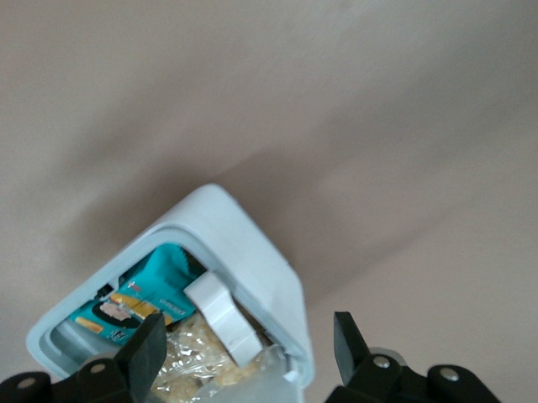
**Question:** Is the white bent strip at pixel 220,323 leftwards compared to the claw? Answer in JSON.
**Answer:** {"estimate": true}

